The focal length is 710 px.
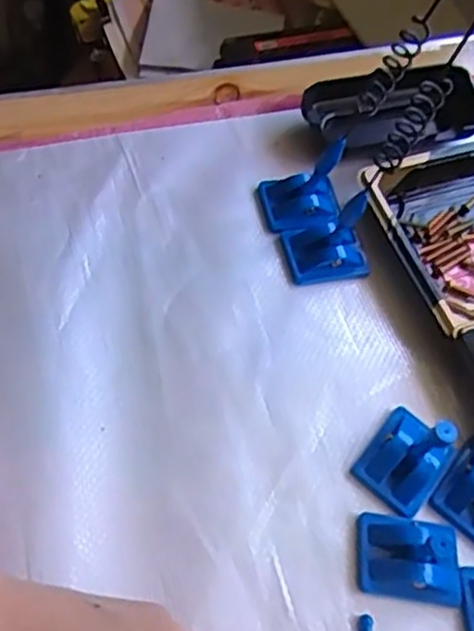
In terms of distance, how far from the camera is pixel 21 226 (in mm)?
382

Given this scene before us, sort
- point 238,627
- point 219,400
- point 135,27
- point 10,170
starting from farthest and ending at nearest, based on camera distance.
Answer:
1. point 135,27
2. point 10,170
3. point 219,400
4. point 238,627

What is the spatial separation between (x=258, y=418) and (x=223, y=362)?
3.4cm

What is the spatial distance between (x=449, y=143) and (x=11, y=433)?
1.023 feet

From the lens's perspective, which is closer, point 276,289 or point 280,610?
point 280,610

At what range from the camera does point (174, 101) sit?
17.55 inches

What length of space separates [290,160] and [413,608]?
0.253m

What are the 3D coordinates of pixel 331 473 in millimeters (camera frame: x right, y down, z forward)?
(43, 74, 356)

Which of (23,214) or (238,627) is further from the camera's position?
(23,214)

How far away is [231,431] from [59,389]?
0.284ft

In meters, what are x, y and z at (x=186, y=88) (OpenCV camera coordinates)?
(-0.034, -0.149, 0.452)

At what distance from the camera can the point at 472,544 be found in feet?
1.167

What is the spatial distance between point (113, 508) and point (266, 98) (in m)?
0.279

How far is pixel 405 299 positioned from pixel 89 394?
18.4 cm

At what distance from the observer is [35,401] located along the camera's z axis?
13.31 inches

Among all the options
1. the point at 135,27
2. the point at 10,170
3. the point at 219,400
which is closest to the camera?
the point at 219,400

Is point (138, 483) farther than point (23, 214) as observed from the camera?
No

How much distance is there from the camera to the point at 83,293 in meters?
0.372

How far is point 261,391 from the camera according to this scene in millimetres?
367

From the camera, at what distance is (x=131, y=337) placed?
0.366m

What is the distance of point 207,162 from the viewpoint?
426mm

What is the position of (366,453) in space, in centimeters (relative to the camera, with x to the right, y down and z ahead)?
(6.1, 6.6, 36.1)

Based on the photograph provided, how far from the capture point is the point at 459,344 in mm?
396
